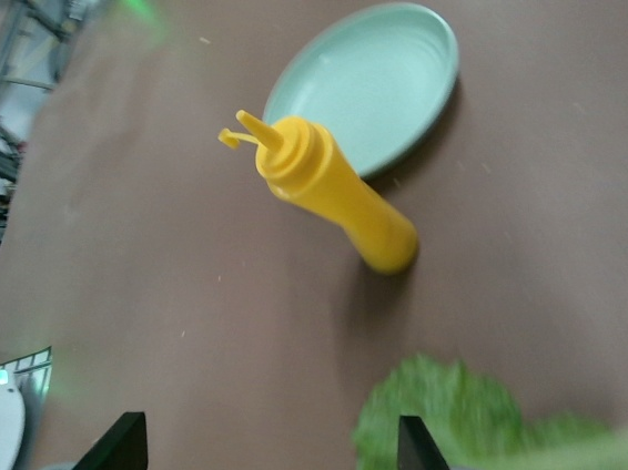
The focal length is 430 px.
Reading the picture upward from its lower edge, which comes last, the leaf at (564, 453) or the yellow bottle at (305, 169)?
the yellow bottle
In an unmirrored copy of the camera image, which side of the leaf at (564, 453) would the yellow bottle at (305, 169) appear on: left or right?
left
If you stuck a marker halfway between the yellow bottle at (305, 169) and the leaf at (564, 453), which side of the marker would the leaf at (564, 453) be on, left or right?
right
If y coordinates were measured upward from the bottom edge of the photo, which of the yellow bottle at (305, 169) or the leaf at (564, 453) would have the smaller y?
the leaf
